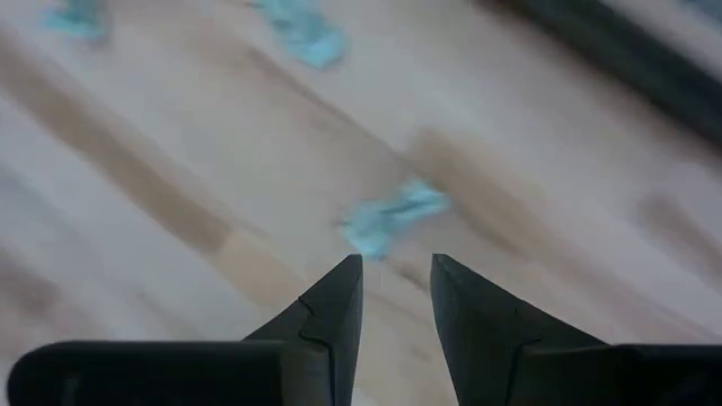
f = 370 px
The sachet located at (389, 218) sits 10 cm from the gripper's fingertips.
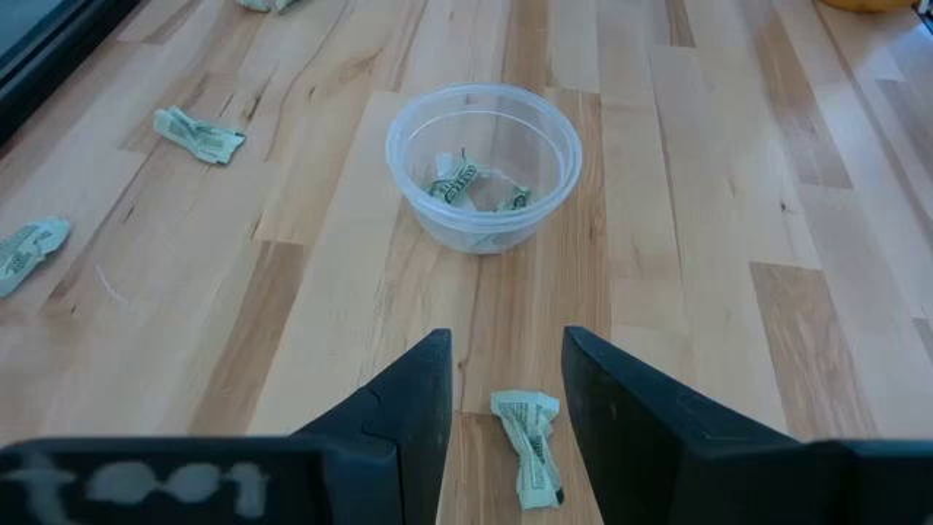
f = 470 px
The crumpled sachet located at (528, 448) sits 13 cm from the gripper's fingertips.
